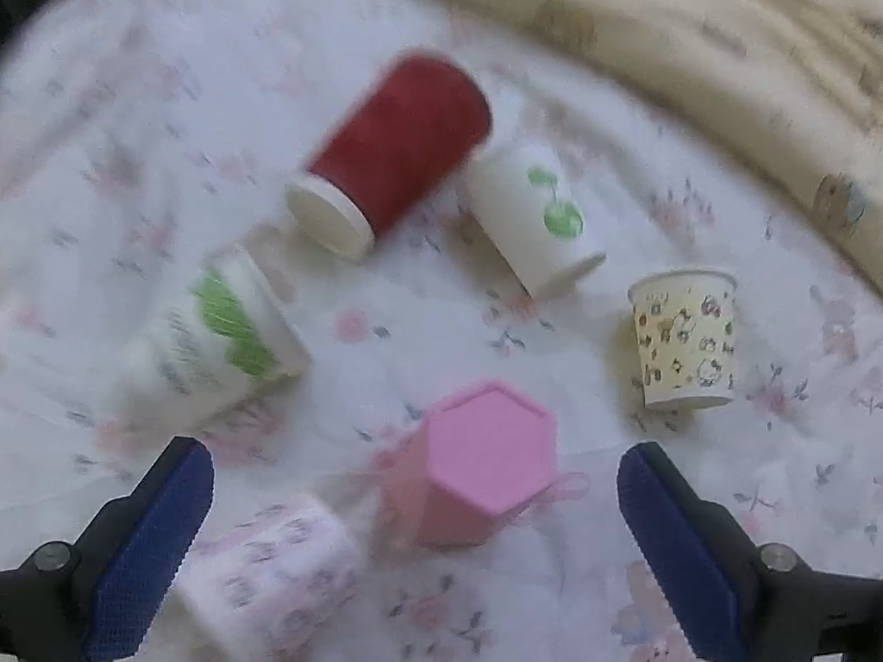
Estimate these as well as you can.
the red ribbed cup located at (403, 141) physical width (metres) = 0.07
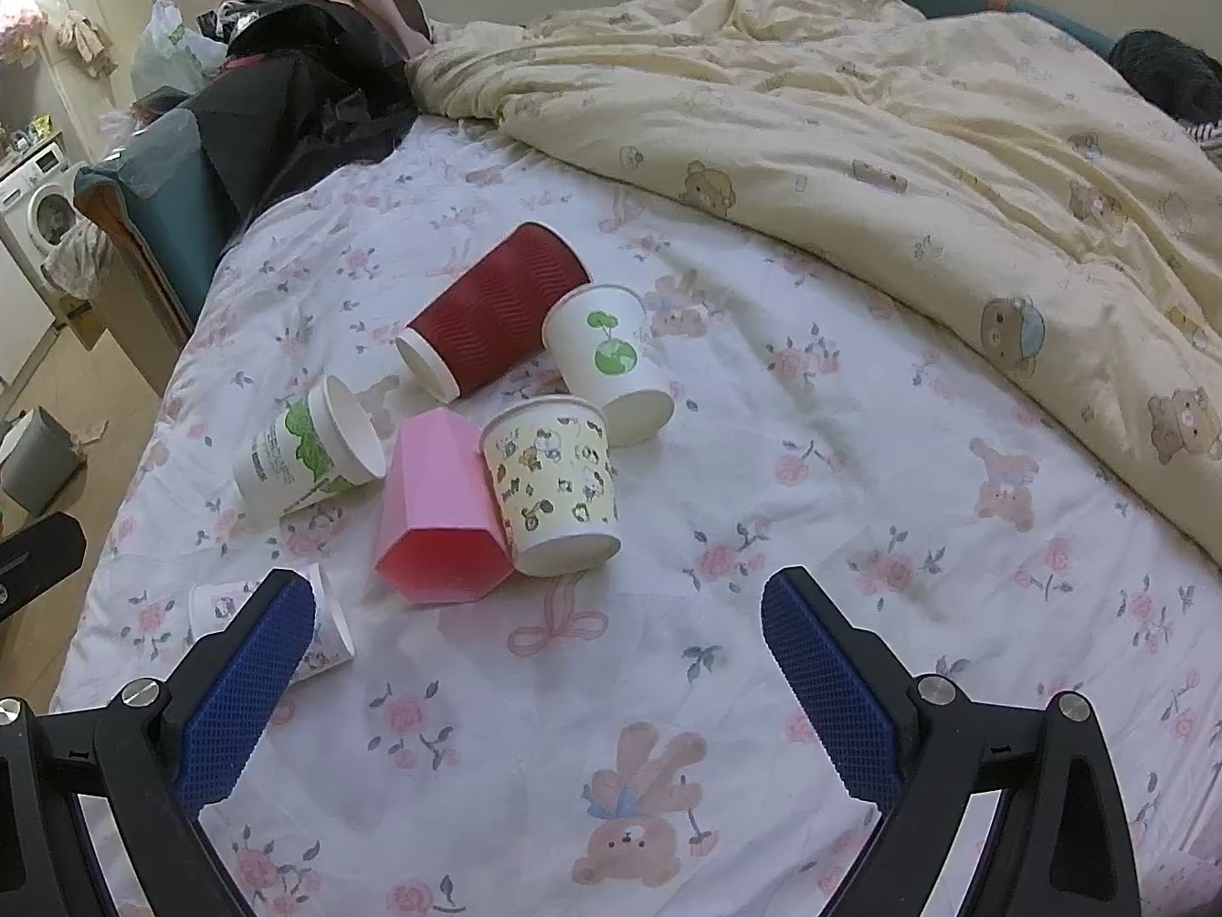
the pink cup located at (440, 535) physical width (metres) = 0.06
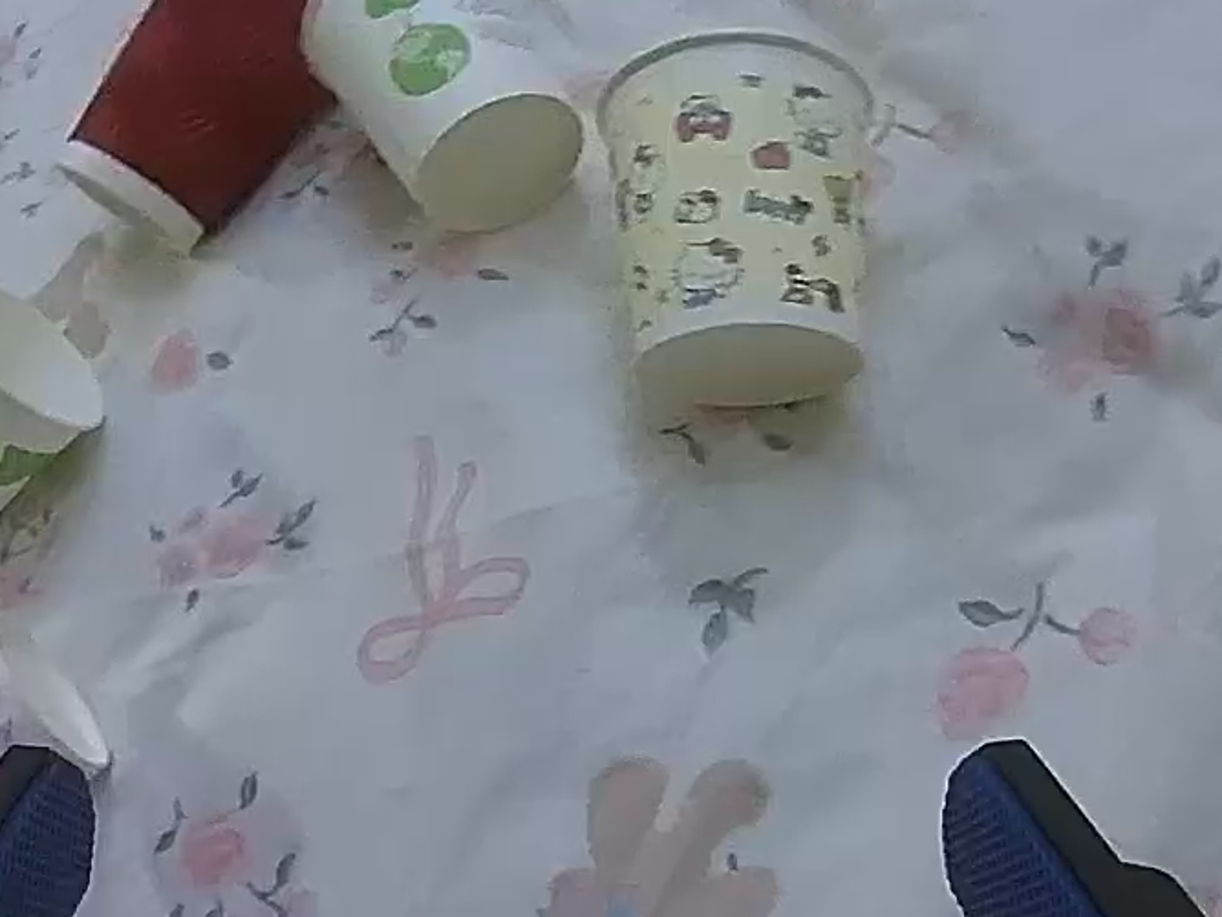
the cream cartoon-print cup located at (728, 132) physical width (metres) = 0.06
